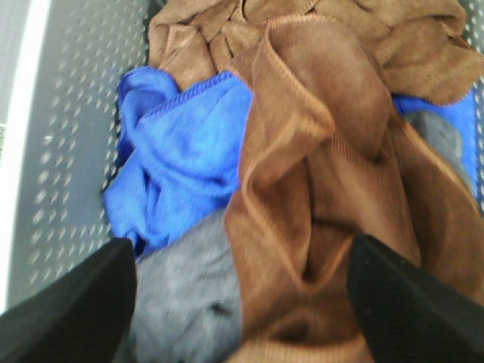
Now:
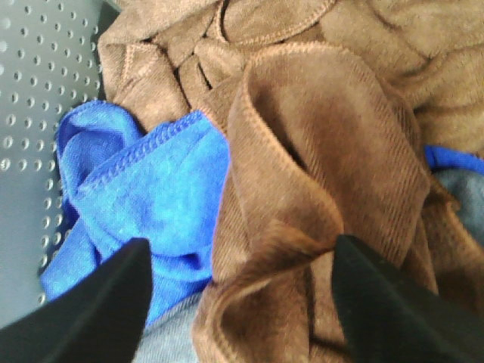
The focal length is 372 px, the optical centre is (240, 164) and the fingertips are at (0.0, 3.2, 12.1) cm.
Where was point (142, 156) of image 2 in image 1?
[185, 101]
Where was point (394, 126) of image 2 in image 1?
[368, 65]
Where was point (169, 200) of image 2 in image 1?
[203, 136]
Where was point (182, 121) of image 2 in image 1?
[213, 79]
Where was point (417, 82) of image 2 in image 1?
[385, 44]
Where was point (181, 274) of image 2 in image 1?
[212, 191]
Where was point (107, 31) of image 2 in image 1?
[157, 14]
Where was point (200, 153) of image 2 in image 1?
[227, 102]
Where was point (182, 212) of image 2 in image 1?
[214, 142]
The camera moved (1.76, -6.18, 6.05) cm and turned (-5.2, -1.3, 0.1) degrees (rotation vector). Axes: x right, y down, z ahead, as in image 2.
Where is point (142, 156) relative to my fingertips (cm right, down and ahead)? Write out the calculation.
Same point in image 1: (185, 101)
Lens distortion: small
Corrected for the turn = (185, 101) rotated by (5.2, 1.3, -0.1) degrees = (192, 66)
Disparity in y = 66 − 156 = -90 px
Pixels from centre = 66 − 164 = -98 px
Depth = (focal length × move down − pixels from centre × move ahead) ÷ disparity = (372 × (-6.18) − (-98) × 6.05) ÷ (-90) = (-2298.96 − (-592.9)) ÷ (-90) = -1706.06 ÷ (-90) = 19.0 cm
Right of the camera = (x − centre x) × depth ÷ focal length = (142 − 240) × 19.0 ÷ 372 = -5.0 cm
Down from the camera = (y − centre y) × depth ÷ focal length = (156 − 164) × 19.0 ÷ 372 = -0.4 cm
Offset = (right, down, depth) − fingertips = (-5.0, -0.4, 19.0) − (0.0, 3.2, 12.1) = (-5.0, -3.6, 6.9) cm
Between the fingers? no
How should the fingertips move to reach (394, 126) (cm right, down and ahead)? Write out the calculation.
Same point in image 1: (368, 65)
Lens distortion: small
Corrected for the turn = (368, 65) rotated by (5.2, 1.3, -0.1) degrees = (381, 27)
Disparity in y = 27 − 126 = -99 px
Pixels from centre = 27 − 164 = -137 px
Depth = (focal length × move down − pixels from centre × move ahead) ÷ disparity = (372 × (-6.18) − (-137) × 6.05) ÷ (-99) = (-2298.96 − (-828.85)) ÷ (-99) = -1470.11 ÷ (-99) = 14.8 cm
Right of the camera = (x − centre x) × depth ÷ focal length = (394 − 240) × 14.8 ÷ 372 = 6.1 cm
Down from the camera = (y − centre y) × depth ÷ focal length = (126 − 164) × 14.8 ÷ 372 = -1.5 cm
Offset = (right, down, depth) − fingertips = (6.1, -1.5, 14.8) − (0.0, 3.2, 12.1) = (6.1, -4.7, 2.7) cm
Between the fingers? no
